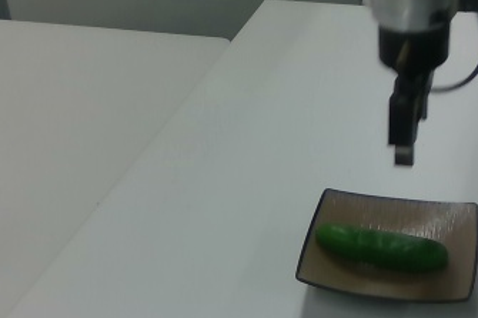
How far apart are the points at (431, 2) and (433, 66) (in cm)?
8.1
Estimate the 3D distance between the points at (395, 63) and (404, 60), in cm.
1.1
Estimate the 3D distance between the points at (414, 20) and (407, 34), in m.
0.048
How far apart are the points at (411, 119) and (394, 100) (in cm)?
2.7
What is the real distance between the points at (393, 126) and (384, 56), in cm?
7.5
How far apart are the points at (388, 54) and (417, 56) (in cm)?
3.1
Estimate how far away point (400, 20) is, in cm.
87.2
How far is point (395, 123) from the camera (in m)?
0.926
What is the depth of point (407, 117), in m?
0.918
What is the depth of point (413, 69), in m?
0.914
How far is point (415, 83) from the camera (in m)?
0.926
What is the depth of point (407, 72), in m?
0.917
